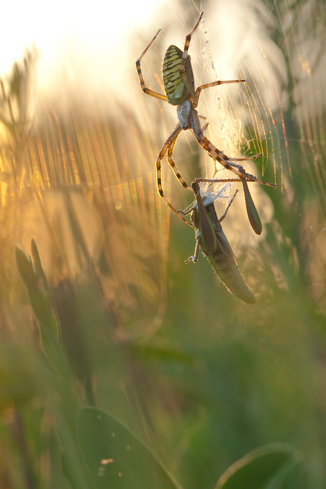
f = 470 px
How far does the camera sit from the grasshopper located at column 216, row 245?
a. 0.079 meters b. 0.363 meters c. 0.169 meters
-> a.
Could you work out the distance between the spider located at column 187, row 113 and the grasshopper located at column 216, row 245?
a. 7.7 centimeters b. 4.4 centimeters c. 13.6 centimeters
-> b.
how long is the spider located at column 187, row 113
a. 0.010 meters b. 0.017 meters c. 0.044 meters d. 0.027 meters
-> c.
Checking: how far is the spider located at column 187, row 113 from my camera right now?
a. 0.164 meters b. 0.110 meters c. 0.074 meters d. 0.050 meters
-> b.
